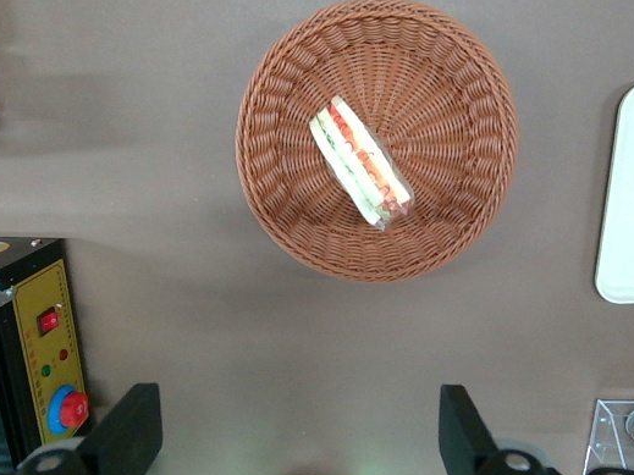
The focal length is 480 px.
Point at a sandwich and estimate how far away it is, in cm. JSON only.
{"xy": [360, 163], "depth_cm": 45.9}
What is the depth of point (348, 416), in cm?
65.5
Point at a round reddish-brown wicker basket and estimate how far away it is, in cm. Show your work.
Location: (446, 73)
Opposite edges: (236, 140), (517, 140)
Span in pixels = 517 − 236 = 281 px
Actual span ≈ 29.2 cm
Distance = focal length × actual span ÷ span in pixels = 480 × 29.2 ÷ 281 = 49.9 cm
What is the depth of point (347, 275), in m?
0.533
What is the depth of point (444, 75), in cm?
51.2
